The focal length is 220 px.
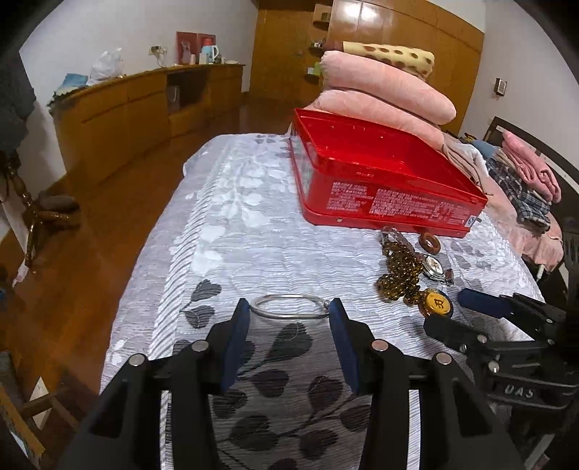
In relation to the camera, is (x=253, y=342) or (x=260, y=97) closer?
(x=253, y=342)

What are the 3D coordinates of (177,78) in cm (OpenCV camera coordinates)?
(-96.9, -144.5, 131.5)

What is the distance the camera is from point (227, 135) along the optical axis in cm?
36.3

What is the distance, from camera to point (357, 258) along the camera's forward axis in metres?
0.188

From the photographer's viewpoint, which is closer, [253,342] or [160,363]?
[160,363]

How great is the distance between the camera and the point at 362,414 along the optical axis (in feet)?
0.320

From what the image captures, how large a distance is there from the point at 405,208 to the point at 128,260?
0.928m

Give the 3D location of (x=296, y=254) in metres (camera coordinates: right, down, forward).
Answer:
(0.005, 0.007, 0.181)

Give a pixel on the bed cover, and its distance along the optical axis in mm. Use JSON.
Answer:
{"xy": [231, 231], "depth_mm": 188}

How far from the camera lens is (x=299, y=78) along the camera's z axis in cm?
286.2

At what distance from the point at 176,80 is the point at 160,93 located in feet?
1.236

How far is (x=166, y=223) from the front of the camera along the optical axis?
184 mm

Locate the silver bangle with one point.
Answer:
[289, 307]

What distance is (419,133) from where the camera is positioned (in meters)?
0.778

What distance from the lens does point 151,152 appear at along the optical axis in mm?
1332

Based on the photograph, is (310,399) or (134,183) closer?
(310,399)

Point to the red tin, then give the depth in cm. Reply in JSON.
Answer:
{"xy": [384, 187], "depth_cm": 18.2}

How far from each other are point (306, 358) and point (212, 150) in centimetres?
31.1

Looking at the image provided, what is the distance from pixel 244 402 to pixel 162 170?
1.442 m

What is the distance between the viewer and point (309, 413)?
9.7 cm
